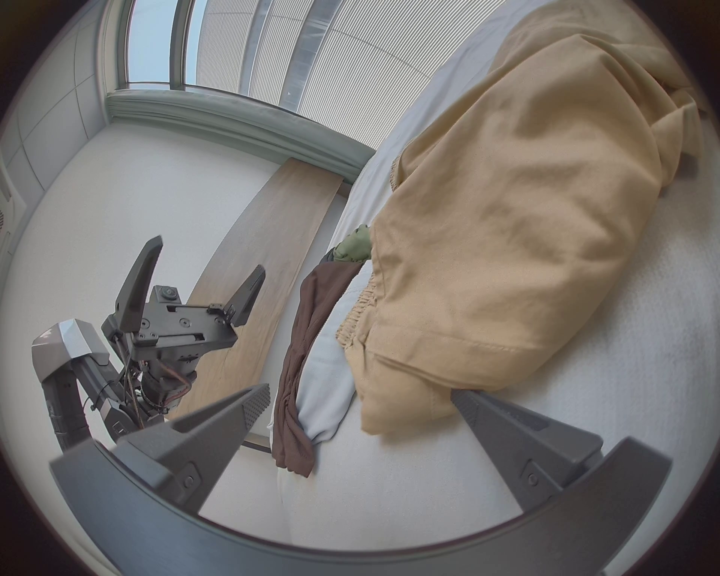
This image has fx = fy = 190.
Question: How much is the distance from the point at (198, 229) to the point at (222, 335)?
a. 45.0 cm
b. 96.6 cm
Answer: b. 96.6 cm

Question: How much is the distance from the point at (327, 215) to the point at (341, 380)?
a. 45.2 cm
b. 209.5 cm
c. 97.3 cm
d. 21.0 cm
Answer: c. 97.3 cm

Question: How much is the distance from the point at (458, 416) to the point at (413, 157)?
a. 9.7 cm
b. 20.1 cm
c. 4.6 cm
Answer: b. 20.1 cm

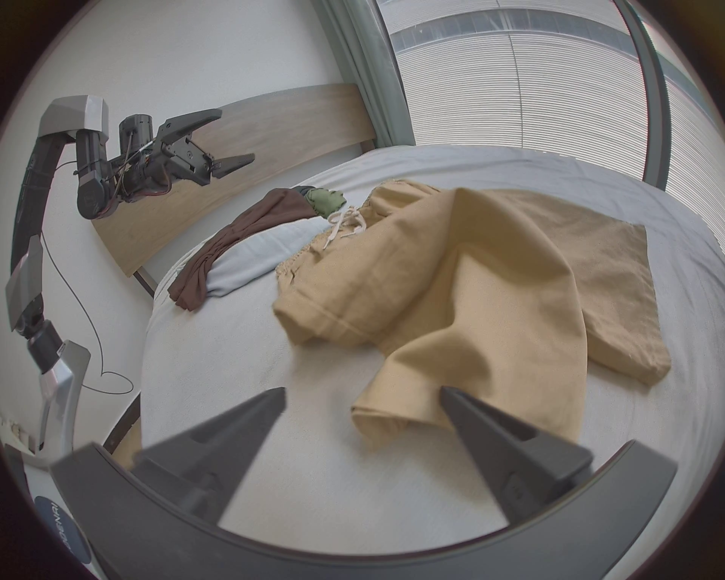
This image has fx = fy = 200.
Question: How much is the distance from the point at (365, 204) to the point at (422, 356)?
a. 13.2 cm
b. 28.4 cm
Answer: b. 28.4 cm

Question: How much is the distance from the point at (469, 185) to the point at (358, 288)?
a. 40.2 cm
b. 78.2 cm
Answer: a. 40.2 cm

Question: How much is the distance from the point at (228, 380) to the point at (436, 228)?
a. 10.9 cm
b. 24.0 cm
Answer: b. 24.0 cm

